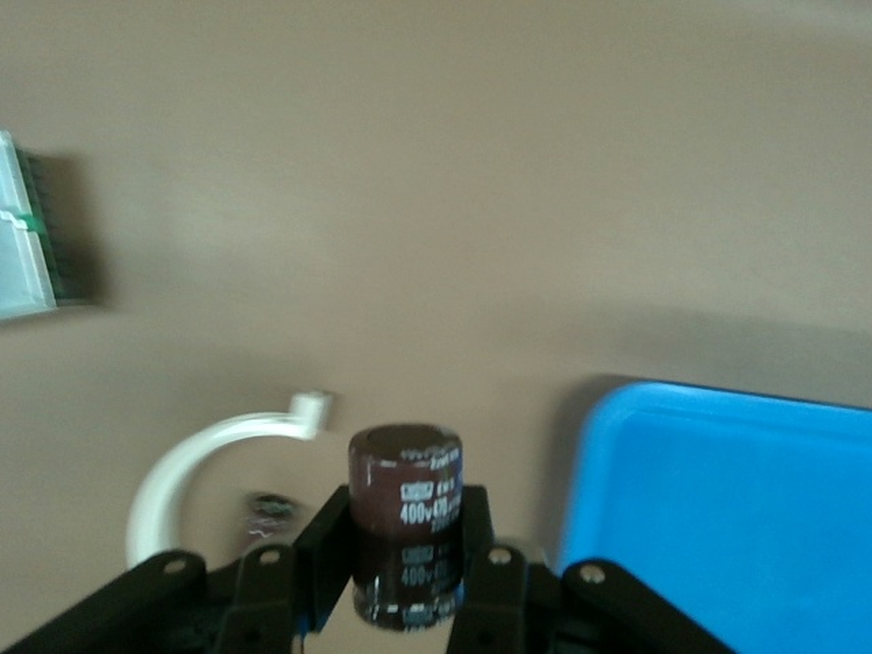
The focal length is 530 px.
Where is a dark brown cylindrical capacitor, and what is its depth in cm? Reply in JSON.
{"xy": [403, 466], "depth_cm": 12.5}
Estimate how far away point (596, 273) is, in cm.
32.2
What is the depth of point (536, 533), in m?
0.34
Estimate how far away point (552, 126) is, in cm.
31.3
